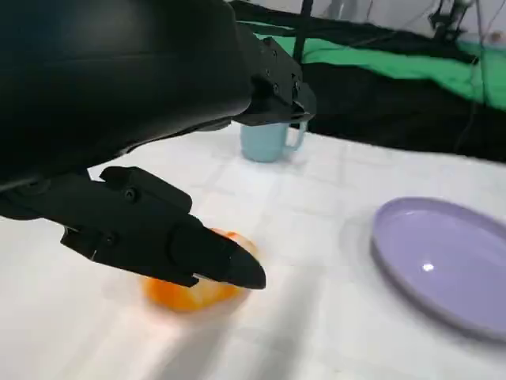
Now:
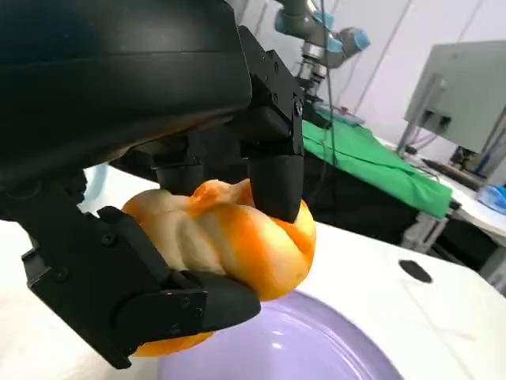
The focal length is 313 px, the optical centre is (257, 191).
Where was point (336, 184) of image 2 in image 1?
[487, 122]
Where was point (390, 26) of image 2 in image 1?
out of view
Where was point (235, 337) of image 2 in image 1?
[410, 234]
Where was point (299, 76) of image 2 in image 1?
[438, 12]
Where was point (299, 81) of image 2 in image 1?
[438, 18]
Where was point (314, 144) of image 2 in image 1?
[460, 84]
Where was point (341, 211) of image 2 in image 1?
[493, 150]
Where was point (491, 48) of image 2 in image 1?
out of view
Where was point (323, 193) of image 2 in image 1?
[472, 133]
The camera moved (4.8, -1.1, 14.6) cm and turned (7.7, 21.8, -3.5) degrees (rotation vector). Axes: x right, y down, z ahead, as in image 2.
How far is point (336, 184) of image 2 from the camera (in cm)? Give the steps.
Same point in image 1: (487, 122)
Lens distortion: small
Without the rotation = (487, 122) rotated by (-7.7, -21.8, 3.5) degrees = (338, 182)
Parallax in x = 338 - 336 = 2 px, too small to triangulate
Estimated depth: about 75.8 cm
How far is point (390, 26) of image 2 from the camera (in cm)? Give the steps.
Same point in image 1: out of view, so can't triangulate
Estimated depth: about 179.6 cm
